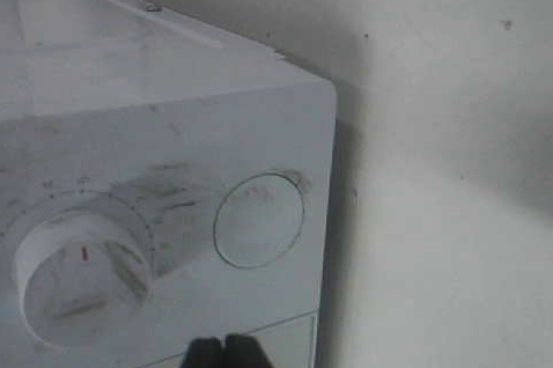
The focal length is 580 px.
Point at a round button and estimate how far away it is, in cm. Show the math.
Position in the image: (257, 220)
Edge pixels: (215, 243), (302, 199)
Size in pixels = sqrt((302 - 215)**2 + (243 - 199)**2) = 97 px
Physical size ~ 3.5 cm
Distance = focal length * physical size / size in pixels = 580 * 3.5 / 97 = 20.9 cm
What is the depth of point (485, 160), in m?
0.166
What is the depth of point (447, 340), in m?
0.194
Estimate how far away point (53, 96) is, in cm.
16.7
